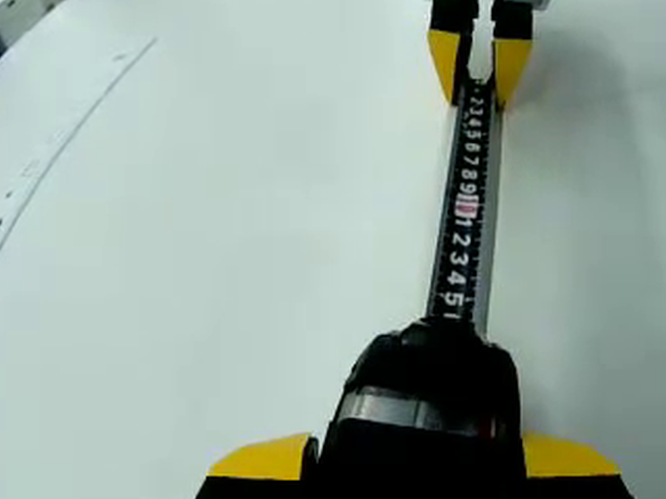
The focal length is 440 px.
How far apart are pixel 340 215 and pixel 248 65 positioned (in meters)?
0.196

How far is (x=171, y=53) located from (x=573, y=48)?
14.94 inches

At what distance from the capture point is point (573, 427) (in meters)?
0.144

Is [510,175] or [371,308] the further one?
[510,175]

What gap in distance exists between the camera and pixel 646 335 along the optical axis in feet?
0.506

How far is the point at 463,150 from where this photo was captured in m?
0.224

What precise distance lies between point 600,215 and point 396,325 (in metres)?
0.119

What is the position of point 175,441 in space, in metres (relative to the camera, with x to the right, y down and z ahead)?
(-0.076, 0.086, 0.180)

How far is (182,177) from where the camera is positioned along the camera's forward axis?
27.9 cm

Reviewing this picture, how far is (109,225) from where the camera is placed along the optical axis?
0.272m

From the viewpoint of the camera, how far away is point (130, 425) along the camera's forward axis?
189 millimetres

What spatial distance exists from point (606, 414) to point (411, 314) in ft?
0.311

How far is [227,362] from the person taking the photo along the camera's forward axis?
197mm

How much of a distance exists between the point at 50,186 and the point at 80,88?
171 mm

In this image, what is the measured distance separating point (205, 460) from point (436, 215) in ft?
0.530

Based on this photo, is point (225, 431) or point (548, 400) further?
point (225, 431)

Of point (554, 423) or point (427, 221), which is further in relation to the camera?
point (427, 221)

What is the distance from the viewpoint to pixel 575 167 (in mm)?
214

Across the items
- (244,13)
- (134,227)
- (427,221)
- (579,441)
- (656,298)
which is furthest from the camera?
(244,13)

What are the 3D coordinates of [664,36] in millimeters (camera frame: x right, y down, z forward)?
(285, -195, 275)

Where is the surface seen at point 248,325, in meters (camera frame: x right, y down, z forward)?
(-0.041, 0.036, 0.206)

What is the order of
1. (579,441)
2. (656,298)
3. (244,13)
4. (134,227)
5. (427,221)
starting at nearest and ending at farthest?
1. (579,441)
2. (656,298)
3. (427,221)
4. (134,227)
5. (244,13)

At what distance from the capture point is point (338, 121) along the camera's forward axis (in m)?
0.275
